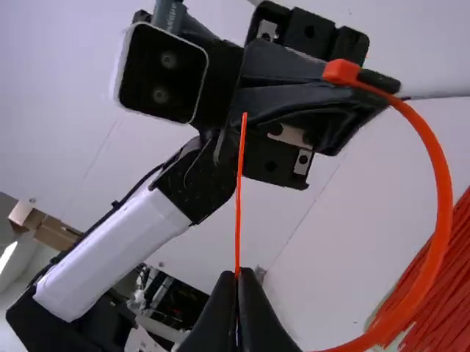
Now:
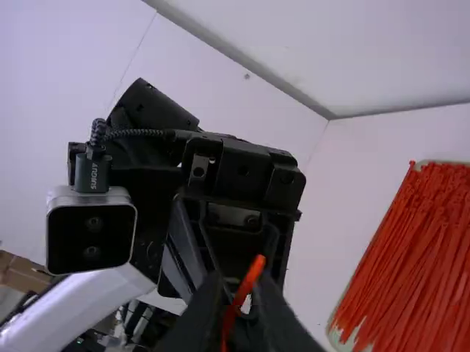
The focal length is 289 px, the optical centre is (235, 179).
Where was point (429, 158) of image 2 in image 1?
out of view
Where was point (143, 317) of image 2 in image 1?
[163, 285]
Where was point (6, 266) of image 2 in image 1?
[39, 223]
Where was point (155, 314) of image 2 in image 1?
[174, 284]
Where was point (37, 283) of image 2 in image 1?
[66, 241]
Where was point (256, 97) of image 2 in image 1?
hidden
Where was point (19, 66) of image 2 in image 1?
[58, 20]
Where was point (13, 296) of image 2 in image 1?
[44, 252]
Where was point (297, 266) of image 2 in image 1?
[333, 256]
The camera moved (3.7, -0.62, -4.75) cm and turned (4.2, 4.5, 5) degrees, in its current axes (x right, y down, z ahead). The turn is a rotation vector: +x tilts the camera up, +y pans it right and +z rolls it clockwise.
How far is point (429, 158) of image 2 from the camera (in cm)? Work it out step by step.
Match in image 1: out of view, so can't triangulate
Depth by eye ≈ 52.3 cm
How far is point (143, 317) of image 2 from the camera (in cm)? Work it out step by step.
Match in image 1: (163, 285)
Lens distortion: small
Corrected for the turn = (163, 285) rotated by (-4.2, -4.5, -5) degrees = (147, 320)
Parallax in x = 147 - 143 = 4 px, too small to triangulate
Depth by eye ≈ 171.6 cm
